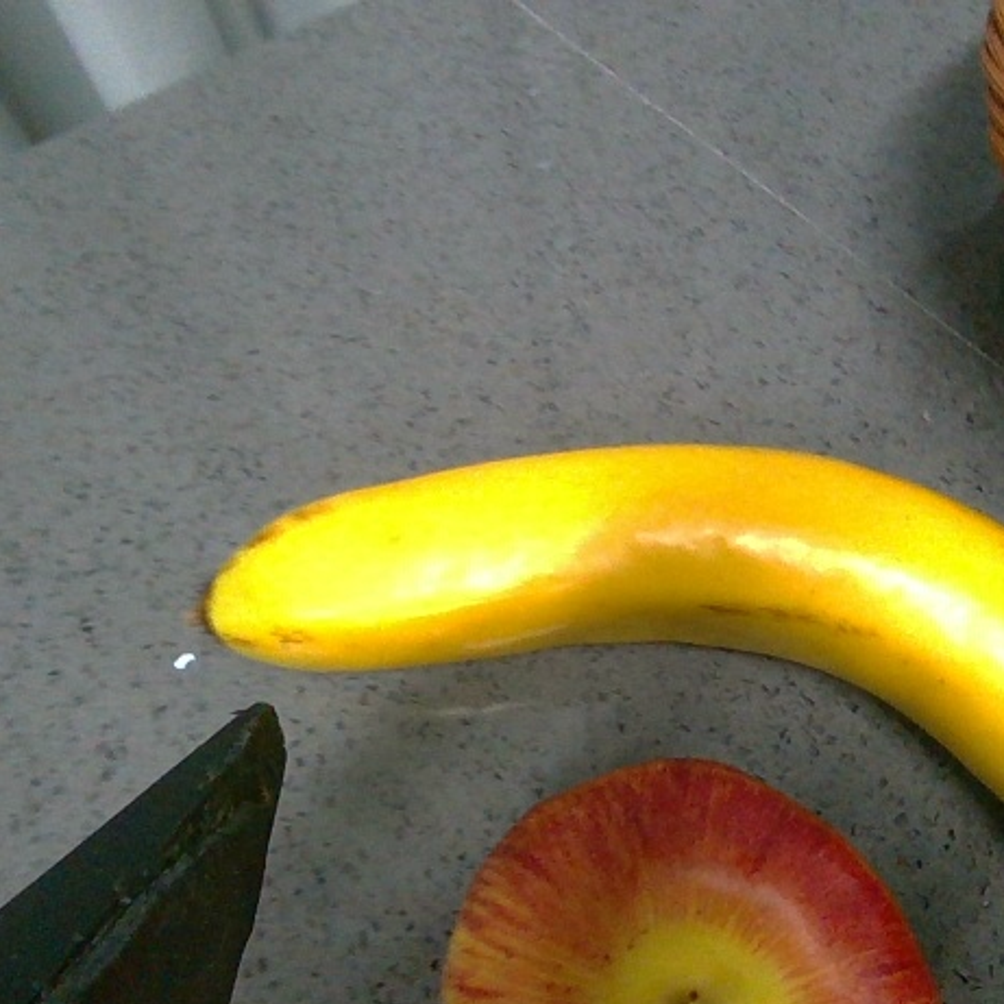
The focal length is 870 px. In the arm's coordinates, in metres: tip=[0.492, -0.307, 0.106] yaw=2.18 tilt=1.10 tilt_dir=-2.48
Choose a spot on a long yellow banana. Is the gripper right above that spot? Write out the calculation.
Long yellow banana: pixel (826, 565)
Spot straight below the gripper: (628, 751)
Error right in the picture ≈ 0.035 m
Error up in the picture ≈ 0.039 m
Picture right, in the arm's axes = (cos(yaw), sin(yaw)) = (cos(2.18), sin(2.18)) = (-0.572, 0.820)
Picture up, in the arm's axes = (-sin(yaw), cos(yaw)) = (-0.820, -0.572)
Move = error right · picture right + error up · picture up = 0.035 · (-0.572, 0.820) + 0.039 · (-0.820, -0.572) = (-0.052, 0.006) m
New position = tip + move = (0.492, -0.307) + (-0.052, 0.006) = (0.440, -0.301) m
Distance to move = √((-0.052)² + 0.006²) = 0.052 m
Lined up (within 0.02 m)? 0.052 ≥ 0.02, so no
